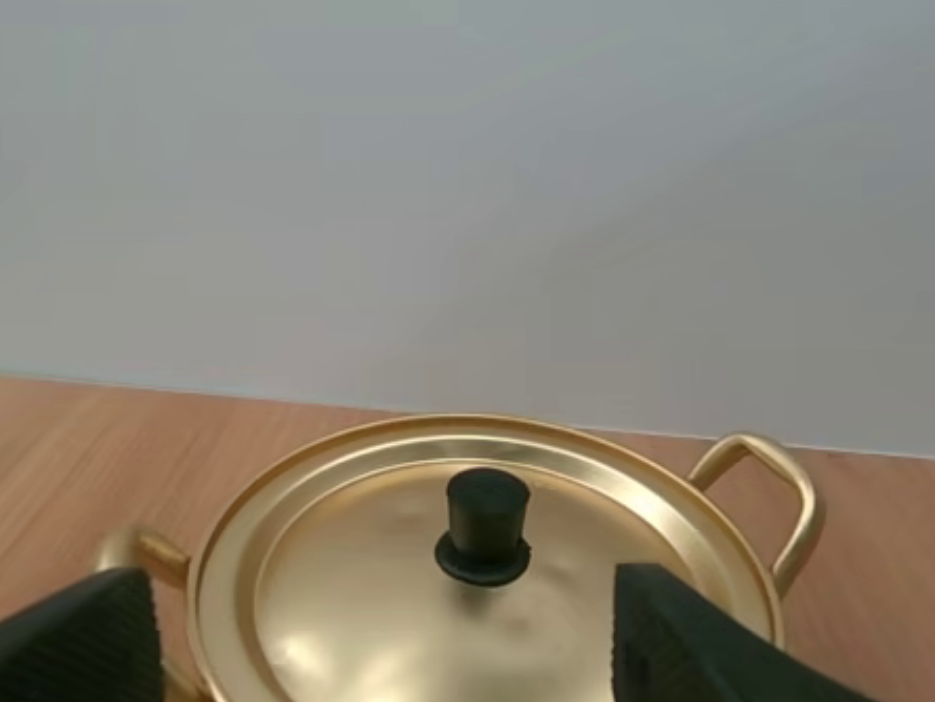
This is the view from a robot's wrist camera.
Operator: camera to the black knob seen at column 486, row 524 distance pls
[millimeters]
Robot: 219 mm
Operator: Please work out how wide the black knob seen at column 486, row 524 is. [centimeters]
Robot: 2.0 cm
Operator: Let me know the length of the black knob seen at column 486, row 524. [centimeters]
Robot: 3.2 cm
